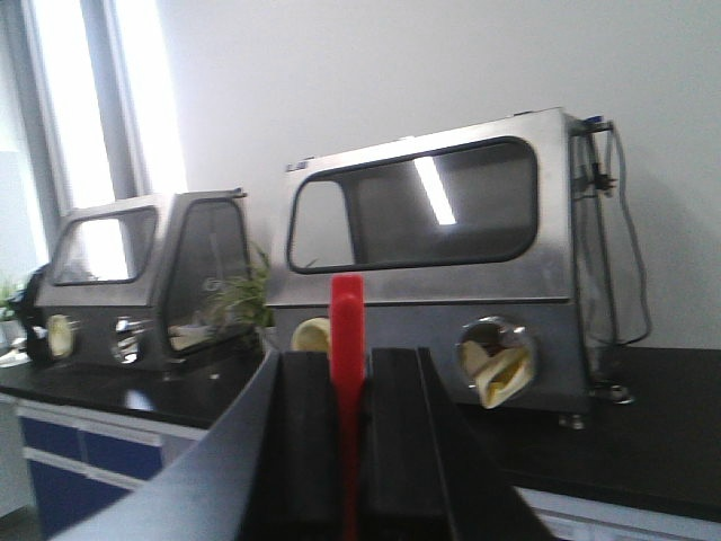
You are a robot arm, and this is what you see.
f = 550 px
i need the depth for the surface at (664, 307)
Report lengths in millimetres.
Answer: 1353
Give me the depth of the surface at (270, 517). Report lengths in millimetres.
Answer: 75
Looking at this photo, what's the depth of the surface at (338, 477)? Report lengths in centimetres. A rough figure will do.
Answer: 9
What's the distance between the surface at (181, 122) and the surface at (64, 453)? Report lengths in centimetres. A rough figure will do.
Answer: 127
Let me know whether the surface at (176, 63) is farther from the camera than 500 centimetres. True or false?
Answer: False.
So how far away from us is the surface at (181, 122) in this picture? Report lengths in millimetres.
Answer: 2250
